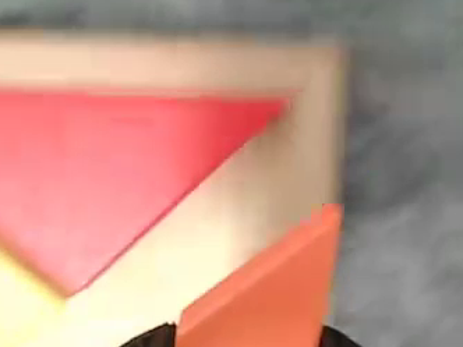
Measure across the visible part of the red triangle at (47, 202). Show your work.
Real size ≈ 4.4 cm
Edge pixels: (45, 280), (51, 90)
Size in pixels = √((51 - 45)² + (280 - 90)²) = 190 px
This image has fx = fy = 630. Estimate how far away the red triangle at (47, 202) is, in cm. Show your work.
Distance = focal length · real size / size in pixels = 630 · 4.4 / 190 = 14.6 cm
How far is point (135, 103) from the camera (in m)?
0.131
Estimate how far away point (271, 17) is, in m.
0.132
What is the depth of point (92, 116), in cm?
13.2
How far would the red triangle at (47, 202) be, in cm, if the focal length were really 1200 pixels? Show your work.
Distance = focal length · real size / size in pixels = 1200 · 4.4 / 190 = 27.8 cm
